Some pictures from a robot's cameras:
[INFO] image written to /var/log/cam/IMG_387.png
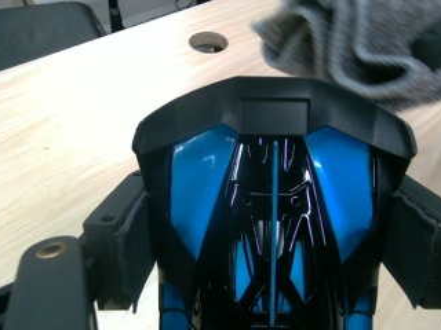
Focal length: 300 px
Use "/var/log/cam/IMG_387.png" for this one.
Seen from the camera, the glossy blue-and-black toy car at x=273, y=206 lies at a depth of 7 cm.
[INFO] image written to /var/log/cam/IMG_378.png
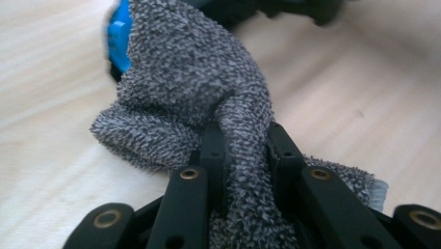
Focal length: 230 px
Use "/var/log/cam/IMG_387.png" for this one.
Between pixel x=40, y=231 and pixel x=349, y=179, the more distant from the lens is pixel x=40, y=231.
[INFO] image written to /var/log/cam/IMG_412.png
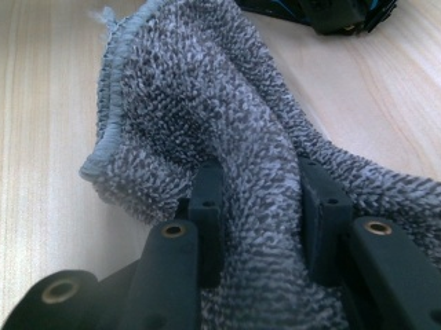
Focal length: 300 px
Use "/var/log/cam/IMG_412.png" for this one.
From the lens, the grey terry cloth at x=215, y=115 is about 9 cm away.
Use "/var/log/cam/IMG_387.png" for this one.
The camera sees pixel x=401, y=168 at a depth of 7 cm.
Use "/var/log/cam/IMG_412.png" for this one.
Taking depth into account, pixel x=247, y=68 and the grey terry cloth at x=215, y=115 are 3 cm apart.
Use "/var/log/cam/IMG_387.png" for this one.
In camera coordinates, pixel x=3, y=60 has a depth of 71 cm.
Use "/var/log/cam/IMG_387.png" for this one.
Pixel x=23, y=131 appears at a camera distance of 28 cm.
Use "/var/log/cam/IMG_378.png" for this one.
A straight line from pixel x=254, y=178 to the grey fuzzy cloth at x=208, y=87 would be 4 cm long.
